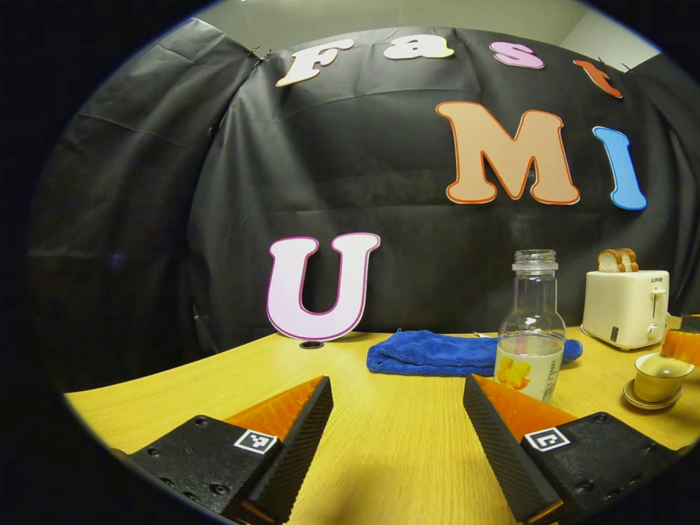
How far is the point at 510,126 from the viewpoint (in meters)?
0.514

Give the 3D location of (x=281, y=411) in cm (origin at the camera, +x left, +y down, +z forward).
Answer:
(3.7, 7.8, 9.8)

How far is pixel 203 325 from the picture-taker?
0.798 metres

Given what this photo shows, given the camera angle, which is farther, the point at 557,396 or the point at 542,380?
the point at 557,396

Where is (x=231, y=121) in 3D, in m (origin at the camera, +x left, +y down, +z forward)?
(0.531, -0.652, 0.821)

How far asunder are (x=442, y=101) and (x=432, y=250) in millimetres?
526

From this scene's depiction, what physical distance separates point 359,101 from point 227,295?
847mm

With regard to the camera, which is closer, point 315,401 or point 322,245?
point 315,401

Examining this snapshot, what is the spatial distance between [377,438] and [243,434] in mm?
177

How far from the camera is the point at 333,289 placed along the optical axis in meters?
0.727

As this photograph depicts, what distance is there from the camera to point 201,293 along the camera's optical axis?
801 mm

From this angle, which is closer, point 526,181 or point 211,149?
point 526,181

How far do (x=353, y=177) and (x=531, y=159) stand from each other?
1.670 feet

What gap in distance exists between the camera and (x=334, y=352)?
0.493 metres

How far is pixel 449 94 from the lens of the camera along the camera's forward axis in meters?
0.582

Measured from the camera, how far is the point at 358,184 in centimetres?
69.6

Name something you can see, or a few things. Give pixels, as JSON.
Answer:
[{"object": "table", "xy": [382, 464]}]

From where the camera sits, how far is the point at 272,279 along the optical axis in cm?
70.3
